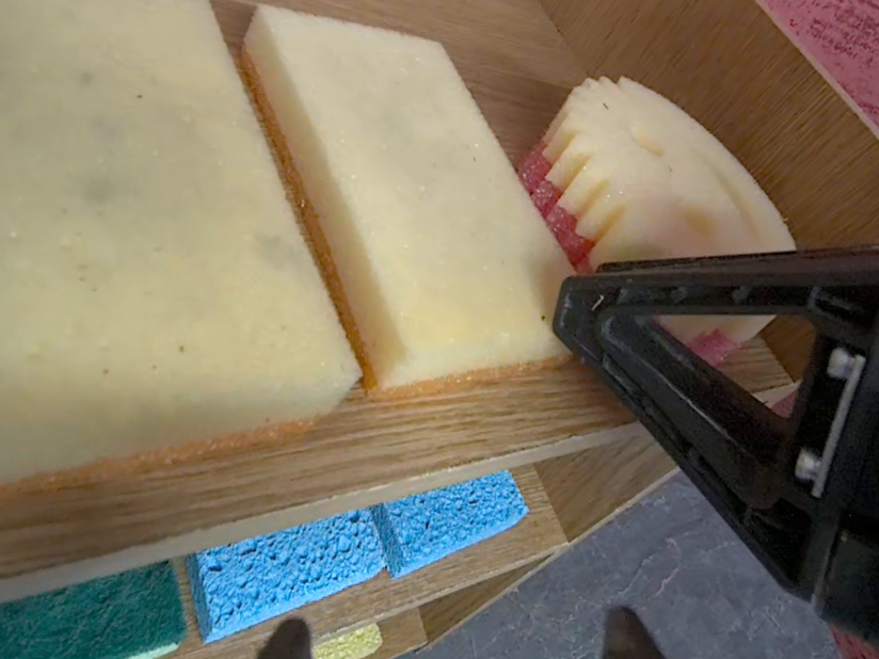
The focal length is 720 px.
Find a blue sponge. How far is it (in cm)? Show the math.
Pixel: (255, 579)
Opposite edges: (194, 599), (379, 550)
Apparent size = sqrt((379 - 194)^2 + (599 - 550)^2) = 191 px
Actual size ≈ 7.5 cm
Depth = focal length * actual size / apparent size = 720 * 7.5 / 191 = 28.3 cm
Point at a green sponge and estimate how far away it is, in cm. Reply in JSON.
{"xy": [49, 641], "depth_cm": 22.5}
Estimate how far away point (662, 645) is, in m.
0.588
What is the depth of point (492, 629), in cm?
51.9
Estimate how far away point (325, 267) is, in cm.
17.7
